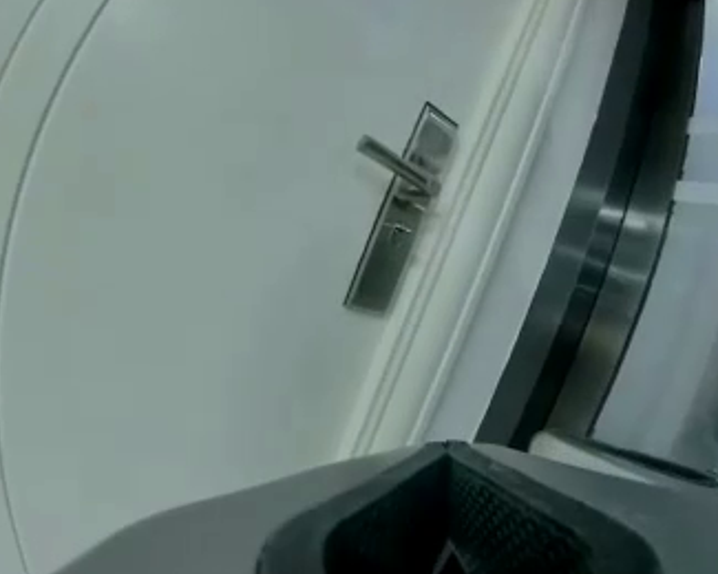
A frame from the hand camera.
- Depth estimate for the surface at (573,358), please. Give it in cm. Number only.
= 61.5
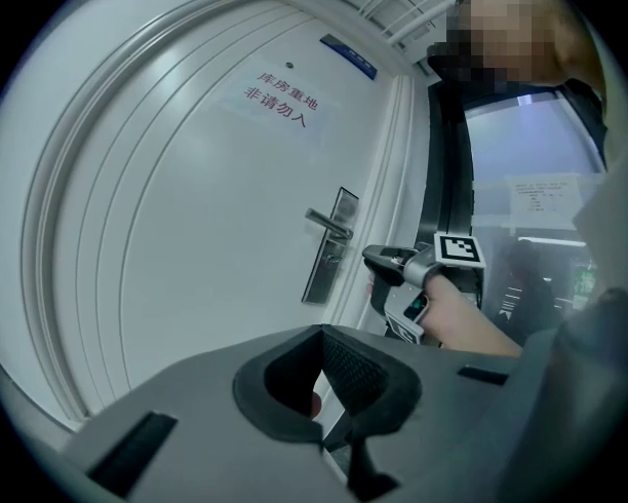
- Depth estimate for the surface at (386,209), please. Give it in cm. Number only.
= 44.0
